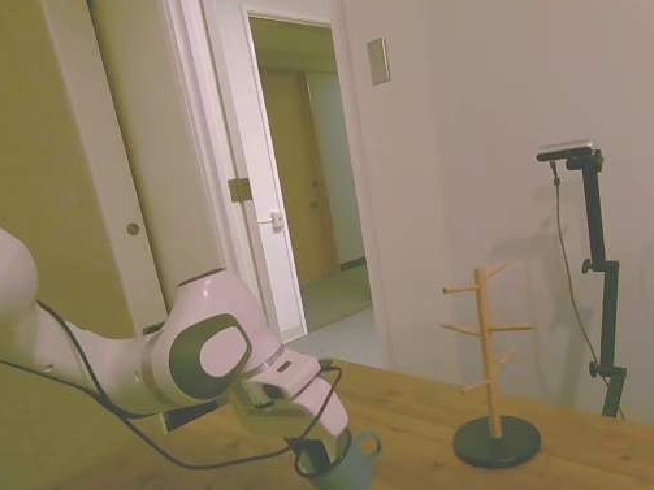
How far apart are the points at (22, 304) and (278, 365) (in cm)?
29.1
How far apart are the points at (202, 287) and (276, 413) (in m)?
0.20
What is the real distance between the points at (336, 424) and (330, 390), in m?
0.04
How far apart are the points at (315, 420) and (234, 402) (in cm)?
16.3
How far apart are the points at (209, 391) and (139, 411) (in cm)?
10.8
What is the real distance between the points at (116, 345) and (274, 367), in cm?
18.7
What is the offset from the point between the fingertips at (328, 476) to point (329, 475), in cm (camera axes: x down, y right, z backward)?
-0.4, 0.3, 0.7
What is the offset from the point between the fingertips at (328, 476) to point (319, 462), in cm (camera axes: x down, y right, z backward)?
-3.0, -0.9, 2.6
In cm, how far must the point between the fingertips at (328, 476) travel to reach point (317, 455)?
5.0
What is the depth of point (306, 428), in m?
0.68
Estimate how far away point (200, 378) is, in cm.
55.3
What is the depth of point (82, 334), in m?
0.57
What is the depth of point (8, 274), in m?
0.41
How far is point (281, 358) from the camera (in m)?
0.67
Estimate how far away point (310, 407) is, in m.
0.63
